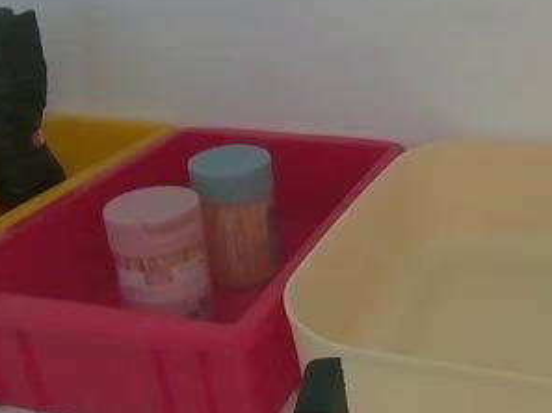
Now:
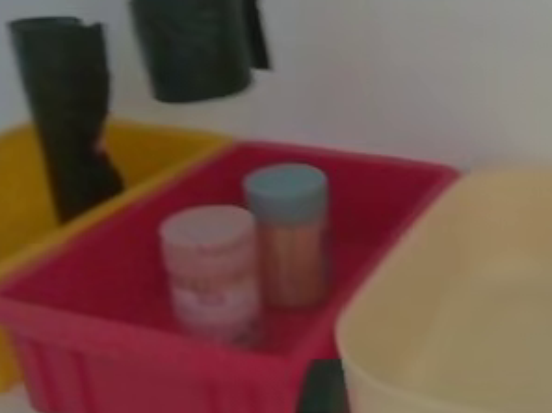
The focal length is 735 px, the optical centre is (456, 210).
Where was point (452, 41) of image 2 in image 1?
[392, 17]
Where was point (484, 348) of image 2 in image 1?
[434, 316]
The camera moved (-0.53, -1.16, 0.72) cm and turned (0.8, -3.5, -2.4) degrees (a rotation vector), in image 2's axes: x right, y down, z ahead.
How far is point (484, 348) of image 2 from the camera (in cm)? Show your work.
In image 1: (434, 316)
Lens distortion: small
With the camera's turn undone = (434, 316) rotated by (-0.8, 3.5, 2.4) degrees = (474, 326)
Shift in y = 326 - 348 = -22 px
Pixels from centre = 326 - 210 = 116 px
Depth = (focal length * move down - pixels from centre * move ahead) / shift = (735 * (-1.16) - 116 * 0.72) / (-22) = (-852.6 - 83.52) / (-22) = -936.12 / (-22) = 42.6 cm
